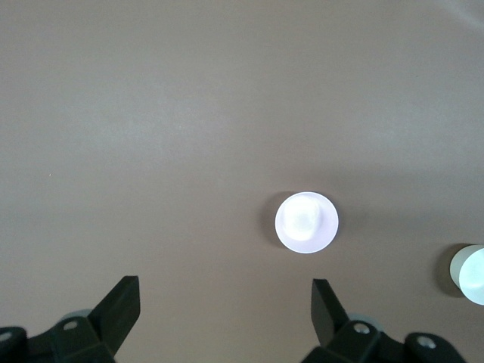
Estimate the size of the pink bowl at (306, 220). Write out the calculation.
Actual size ≈ 12.4 cm
Opposite edges: (274, 223), (339, 223)
Size in the image = 339 - 274 = 65 px
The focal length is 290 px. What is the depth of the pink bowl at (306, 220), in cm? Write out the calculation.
Distance from the camera = focal length × actual size / size in the image = 290 × 12.4 / 65 = 55.3 cm
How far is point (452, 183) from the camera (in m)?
0.583
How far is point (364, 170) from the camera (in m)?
0.583
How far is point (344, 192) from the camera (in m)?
0.589
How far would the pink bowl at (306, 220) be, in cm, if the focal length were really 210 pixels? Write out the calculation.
Distance from the camera = focal length × actual size / size in the image = 210 × 12.4 / 65 = 40.1 cm
